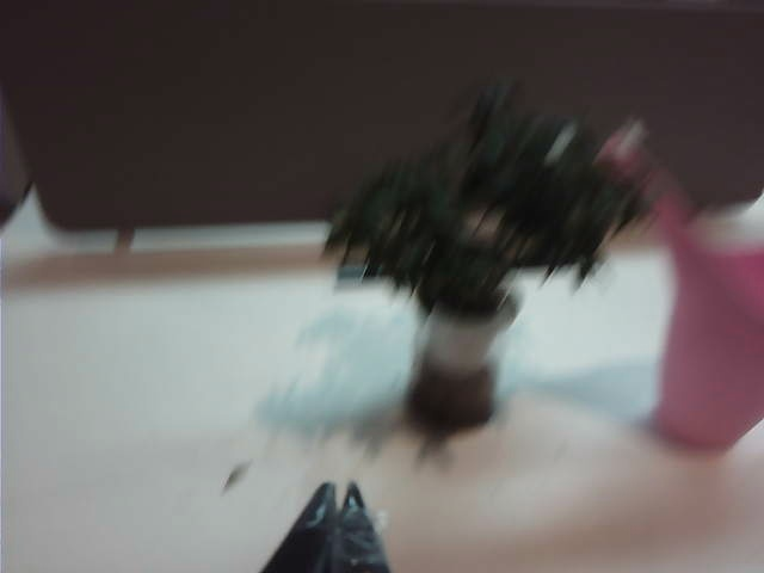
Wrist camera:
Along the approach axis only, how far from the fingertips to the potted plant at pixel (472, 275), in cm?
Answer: 31.3 cm
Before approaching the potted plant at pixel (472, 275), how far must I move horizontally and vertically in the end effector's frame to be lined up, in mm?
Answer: Right: 69 mm / down: 118 mm
